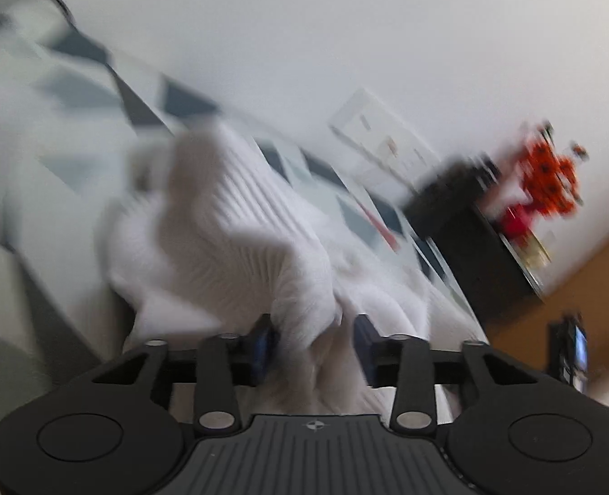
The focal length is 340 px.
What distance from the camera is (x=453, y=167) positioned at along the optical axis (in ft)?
2.456

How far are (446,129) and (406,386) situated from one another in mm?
713

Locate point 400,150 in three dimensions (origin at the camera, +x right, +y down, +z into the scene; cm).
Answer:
(19.9, -20.3, 66.5)

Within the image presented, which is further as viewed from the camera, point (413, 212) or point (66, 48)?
point (413, 212)

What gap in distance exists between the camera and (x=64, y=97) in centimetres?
26.2

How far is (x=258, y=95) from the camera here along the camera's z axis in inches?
19.56

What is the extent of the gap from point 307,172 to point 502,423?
0.531m

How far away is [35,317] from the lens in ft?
0.473

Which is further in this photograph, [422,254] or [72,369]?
[422,254]

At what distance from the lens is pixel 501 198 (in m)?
0.897

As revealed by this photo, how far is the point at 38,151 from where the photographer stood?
0.674ft

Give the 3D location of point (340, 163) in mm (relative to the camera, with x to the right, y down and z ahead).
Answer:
(70, -165, 652)

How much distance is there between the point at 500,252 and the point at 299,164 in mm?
538

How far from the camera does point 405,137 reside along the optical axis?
0.644 meters

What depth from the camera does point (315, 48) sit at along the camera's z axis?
0.462m

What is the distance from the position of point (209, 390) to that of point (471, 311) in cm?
77.2

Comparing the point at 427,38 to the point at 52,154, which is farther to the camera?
the point at 427,38

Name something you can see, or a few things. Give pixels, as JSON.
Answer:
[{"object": "white ribbed garment", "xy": [240, 232]}]
